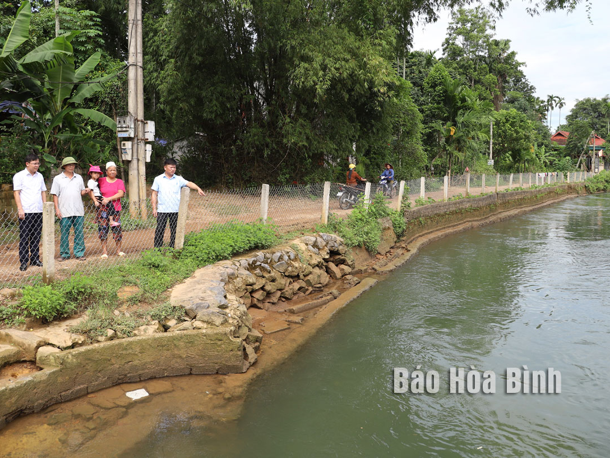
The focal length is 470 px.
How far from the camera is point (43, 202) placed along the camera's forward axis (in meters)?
6.51

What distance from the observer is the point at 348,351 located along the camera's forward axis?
21.6ft

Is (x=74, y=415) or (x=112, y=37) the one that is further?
(x=112, y=37)

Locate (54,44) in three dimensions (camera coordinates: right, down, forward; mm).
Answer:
(-5246, -3862, 9684)

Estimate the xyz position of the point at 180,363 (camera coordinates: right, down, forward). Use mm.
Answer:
(-1463, 1581, 5478)

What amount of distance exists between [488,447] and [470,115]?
74.3 ft

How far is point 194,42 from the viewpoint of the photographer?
13.4 metres

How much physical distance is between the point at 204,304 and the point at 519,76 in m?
52.2

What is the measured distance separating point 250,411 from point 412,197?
12.6 metres

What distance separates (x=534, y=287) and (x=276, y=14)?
9.10 m

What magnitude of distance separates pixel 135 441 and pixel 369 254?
8141 mm

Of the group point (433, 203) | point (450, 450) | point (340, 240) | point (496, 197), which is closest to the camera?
point (450, 450)

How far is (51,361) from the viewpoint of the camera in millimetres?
4687

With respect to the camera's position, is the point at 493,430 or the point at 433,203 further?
the point at 433,203

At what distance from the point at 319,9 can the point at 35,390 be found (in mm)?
12748

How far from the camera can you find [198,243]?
25.4 feet

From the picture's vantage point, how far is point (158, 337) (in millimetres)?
5345

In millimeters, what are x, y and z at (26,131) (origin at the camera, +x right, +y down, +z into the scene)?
(-6561, -2292, 10906)

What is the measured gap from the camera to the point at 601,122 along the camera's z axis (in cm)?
5979

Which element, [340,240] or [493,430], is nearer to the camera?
[493,430]

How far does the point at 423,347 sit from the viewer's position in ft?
22.0

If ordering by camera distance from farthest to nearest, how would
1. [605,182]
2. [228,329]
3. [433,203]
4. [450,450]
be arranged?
[605,182], [433,203], [228,329], [450,450]

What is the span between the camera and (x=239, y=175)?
651 inches
